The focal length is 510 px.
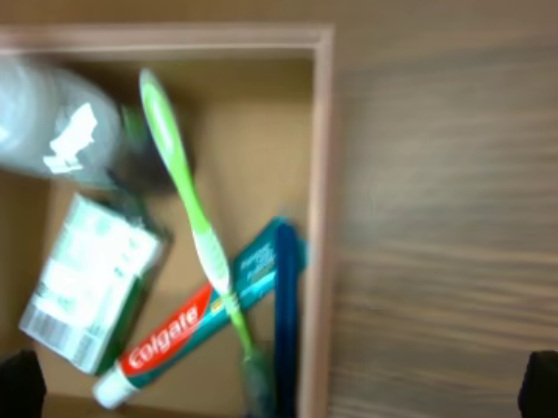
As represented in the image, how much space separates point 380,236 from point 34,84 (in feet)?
0.609

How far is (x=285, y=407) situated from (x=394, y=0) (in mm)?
238

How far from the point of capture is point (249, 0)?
0.306m

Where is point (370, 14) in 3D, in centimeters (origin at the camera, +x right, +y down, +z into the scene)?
(5.4, -11.4, 29.2)

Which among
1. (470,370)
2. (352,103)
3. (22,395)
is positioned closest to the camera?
(22,395)

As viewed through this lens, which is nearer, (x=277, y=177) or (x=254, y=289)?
(x=254, y=289)

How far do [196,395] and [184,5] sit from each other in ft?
0.775

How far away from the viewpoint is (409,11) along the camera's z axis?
288 mm

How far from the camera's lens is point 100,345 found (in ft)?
0.899

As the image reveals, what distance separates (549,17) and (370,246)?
0.159 metres

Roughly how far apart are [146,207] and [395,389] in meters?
0.175

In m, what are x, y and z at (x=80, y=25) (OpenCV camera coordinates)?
(-0.131, -0.121, 0.326)

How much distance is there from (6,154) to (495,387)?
0.256m

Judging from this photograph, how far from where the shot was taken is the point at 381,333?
277 mm

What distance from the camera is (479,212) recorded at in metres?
0.272

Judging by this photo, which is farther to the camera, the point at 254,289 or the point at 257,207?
the point at 257,207

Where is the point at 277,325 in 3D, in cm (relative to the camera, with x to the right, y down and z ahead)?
(-0.1, 6.3, 27.6)

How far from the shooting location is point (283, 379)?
277 mm

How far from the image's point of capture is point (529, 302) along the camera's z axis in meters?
0.264

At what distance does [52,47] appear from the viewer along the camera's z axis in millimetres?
213

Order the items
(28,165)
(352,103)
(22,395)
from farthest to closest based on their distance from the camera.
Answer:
(352,103)
(28,165)
(22,395)

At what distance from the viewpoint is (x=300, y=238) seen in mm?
280

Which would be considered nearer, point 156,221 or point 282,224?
point 282,224
